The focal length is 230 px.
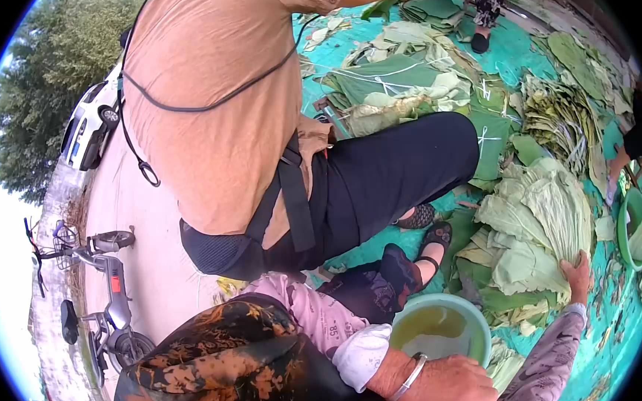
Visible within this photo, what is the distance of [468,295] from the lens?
0.478m

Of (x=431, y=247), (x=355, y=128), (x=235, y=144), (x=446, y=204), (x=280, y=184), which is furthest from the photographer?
(x=446, y=204)

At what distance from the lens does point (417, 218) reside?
655 mm

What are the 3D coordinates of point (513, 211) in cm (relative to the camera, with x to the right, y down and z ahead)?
(46.7, 2.2, 40.5)

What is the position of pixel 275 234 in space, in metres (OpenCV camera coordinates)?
(-0.061, 0.046, 0.303)

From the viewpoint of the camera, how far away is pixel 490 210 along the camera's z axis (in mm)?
458

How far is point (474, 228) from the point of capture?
0.523 m

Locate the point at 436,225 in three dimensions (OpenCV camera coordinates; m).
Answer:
(0.357, 0.075, 0.639)

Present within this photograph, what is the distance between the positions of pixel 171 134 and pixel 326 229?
255 mm

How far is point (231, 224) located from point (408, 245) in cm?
56.2

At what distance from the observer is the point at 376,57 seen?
858mm

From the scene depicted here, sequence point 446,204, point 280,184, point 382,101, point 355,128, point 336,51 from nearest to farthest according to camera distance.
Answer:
point 280,184
point 382,101
point 355,128
point 446,204
point 336,51

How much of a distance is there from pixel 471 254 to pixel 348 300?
0.433m

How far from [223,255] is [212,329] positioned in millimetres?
169

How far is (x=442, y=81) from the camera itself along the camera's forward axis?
0.466 m

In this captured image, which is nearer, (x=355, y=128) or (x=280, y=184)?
(x=280, y=184)

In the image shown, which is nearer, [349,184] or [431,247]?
[349,184]

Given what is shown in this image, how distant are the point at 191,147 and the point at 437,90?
0.460m

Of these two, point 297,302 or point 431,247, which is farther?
point 431,247

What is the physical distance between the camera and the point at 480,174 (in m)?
0.578

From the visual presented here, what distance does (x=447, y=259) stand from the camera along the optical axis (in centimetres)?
59.9

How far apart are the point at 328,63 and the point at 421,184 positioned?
3.432 ft

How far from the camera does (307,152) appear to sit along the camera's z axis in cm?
32.4
